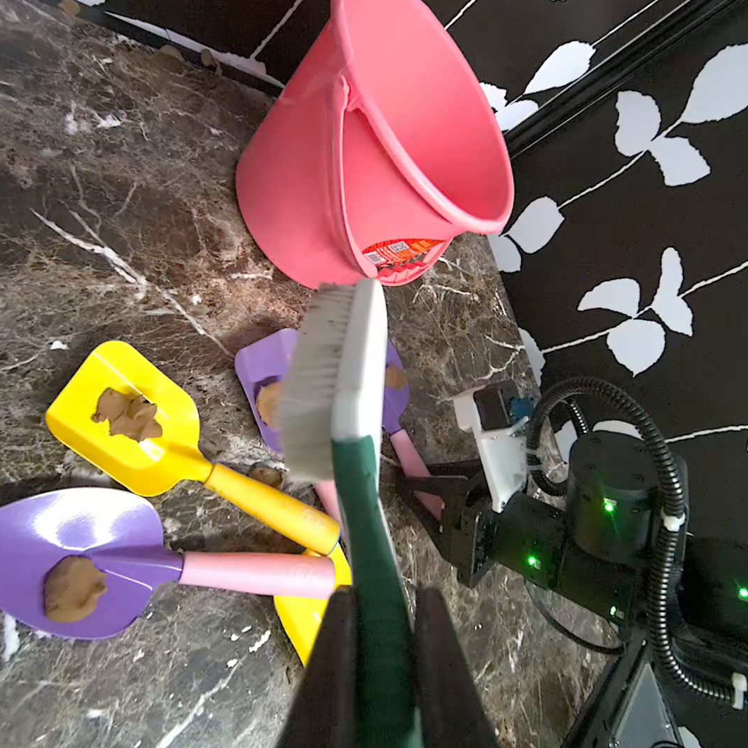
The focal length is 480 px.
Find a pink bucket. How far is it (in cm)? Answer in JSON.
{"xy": [374, 170], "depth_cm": 31.7}
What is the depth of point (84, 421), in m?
0.28
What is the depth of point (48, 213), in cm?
31.1
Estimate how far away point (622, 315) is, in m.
0.74
